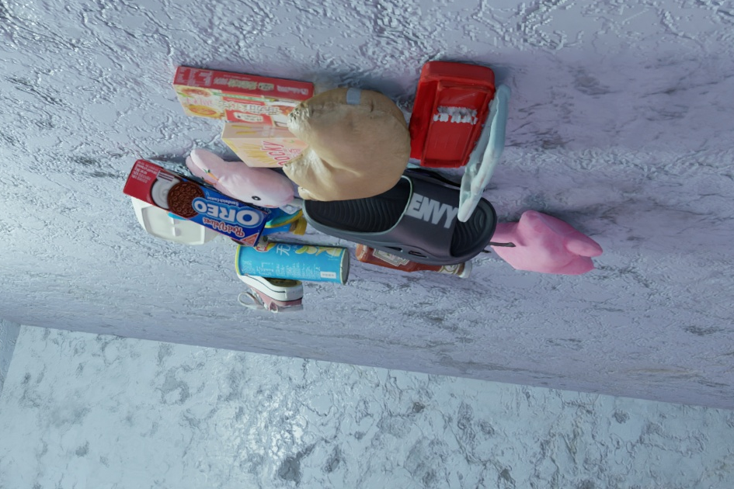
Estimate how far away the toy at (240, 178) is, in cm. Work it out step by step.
Edge pixels: (186, 163), (294, 197)
True span ≈ 16.0 cm
Span in the image = √((294 − 186)² + (197 − 163)²) = 113 px
Focal length ≈ 710 px
Distance from the camera = focal length × true span / span in the image = 710 × 16.0 / 113 = 100.5 cm
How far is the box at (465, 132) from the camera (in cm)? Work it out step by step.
Edge pixels: (484, 66), (459, 219)
True span ≈ 16.6 cm
Span in the image = √((484 − 459)² + (219 − 66)²) = 155 px
Distance from the camera = focal length × true span / span in the image = 710 × 16.6 / 155 = 76.0 cm
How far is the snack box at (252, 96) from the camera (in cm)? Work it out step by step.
Edge pixels: (174, 76), (314, 94)
True span ≈ 15.9 cm
Span in the image = √((314 − 174)² + (94 − 76)²) = 141 px
Distance from the camera = focal length × true span / span in the image = 710 × 15.9 / 141 = 80.1 cm
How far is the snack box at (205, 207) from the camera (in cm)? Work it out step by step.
Edge pixels: (129, 174), (263, 230)
True span ≈ 21.3 cm
Span in the image = √((263 − 129)² + (230 − 174)²) = 145 px
Distance from the camera = focal length × true span / span in the image = 710 × 21.3 / 145 = 104.3 cm
